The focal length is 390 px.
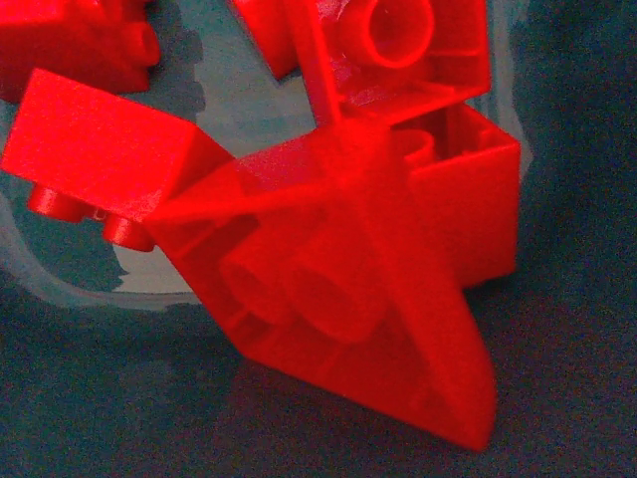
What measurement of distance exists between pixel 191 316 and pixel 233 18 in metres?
0.08

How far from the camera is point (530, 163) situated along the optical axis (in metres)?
0.09

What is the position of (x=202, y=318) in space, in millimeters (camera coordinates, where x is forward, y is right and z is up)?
(94, -27, -19)

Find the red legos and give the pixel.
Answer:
(349, 289)

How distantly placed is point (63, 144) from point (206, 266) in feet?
0.10

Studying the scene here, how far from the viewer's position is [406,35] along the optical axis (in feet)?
0.21

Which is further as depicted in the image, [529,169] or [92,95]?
[529,169]

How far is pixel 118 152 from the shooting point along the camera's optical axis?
0.199 ft

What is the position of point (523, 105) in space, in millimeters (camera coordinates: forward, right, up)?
(90, 49, 32)

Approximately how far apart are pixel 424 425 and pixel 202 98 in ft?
0.29

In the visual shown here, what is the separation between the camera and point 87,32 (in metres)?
0.07

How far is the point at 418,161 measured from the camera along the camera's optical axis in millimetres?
63

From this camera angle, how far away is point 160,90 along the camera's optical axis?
3.91 inches

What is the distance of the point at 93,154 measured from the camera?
0.06m

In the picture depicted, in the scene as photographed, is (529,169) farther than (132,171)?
Yes

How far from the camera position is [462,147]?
7.0 cm
